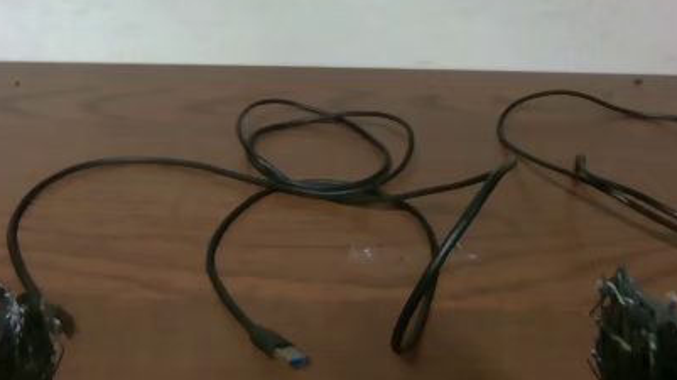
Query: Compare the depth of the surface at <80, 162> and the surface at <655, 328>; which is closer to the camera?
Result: The surface at <655, 328>, it seems.
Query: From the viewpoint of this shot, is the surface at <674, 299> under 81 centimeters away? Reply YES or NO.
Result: YES
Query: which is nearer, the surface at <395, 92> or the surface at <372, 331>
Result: The surface at <372, 331> is nearer the lens.
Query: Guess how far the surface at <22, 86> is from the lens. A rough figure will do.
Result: The camera is 55 centimeters from the surface at <22, 86>.
